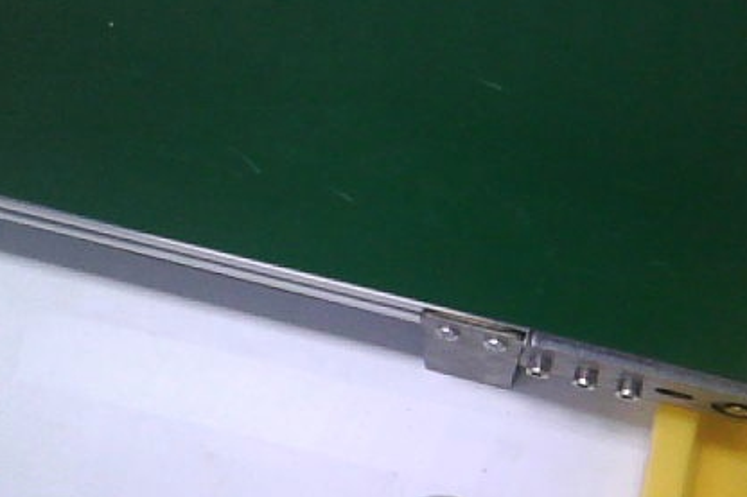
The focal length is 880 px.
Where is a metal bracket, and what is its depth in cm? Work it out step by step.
Location: (473, 348)
Opposite edges: (425, 337), (517, 360)
Size in pixels = √((517 − 425)² + (360 − 337)²) = 95 px
Real size ≈ 3.2 cm
Depth = focal length × real size ÷ size in pixels = 880 × 3.2 ÷ 95 = 29.6 cm
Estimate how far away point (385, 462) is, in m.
0.33
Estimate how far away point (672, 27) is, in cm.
30.1
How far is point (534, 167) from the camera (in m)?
0.29
